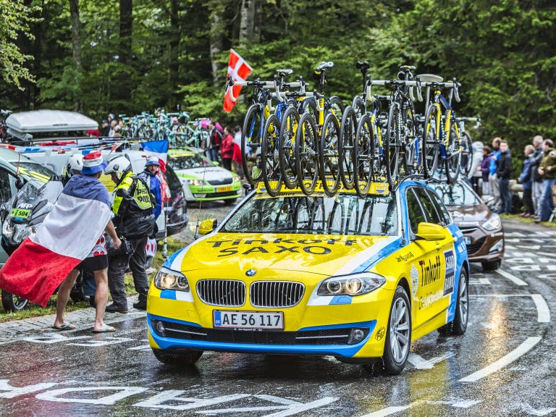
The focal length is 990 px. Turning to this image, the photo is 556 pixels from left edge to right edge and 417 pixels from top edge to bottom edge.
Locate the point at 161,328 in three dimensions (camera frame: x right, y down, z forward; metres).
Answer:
(-0.98, 1.01, 8.41)

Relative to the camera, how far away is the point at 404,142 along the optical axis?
11331 mm

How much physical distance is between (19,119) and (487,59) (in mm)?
17672

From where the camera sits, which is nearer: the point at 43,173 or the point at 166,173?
the point at 43,173

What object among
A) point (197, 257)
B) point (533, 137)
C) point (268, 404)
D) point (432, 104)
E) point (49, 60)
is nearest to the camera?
point (268, 404)

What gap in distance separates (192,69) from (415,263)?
37371 millimetres

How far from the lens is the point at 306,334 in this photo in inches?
312

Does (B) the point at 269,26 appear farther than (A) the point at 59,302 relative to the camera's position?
Yes

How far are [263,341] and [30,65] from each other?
41.8 m

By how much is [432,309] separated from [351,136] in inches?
77.3

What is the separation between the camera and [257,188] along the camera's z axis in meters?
10.0

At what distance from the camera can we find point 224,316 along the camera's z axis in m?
8.05

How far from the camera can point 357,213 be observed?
9.44m

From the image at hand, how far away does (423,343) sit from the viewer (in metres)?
10.6

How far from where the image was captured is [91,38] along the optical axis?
51.1m

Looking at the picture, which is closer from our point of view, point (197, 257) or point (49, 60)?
point (197, 257)

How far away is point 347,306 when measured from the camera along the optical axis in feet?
26.0

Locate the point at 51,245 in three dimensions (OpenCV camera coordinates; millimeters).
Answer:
(-2402, 395, 10510)

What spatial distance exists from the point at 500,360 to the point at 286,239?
2389 mm

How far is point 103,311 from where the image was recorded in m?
11.0

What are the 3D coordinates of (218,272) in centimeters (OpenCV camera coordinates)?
(-49, 53, 817)

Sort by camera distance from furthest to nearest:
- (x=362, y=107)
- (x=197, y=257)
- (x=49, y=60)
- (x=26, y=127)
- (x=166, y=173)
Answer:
(x=49, y=60) > (x=26, y=127) > (x=166, y=173) > (x=362, y=107) > (x=197, y=257)

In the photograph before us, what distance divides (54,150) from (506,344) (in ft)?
29.7
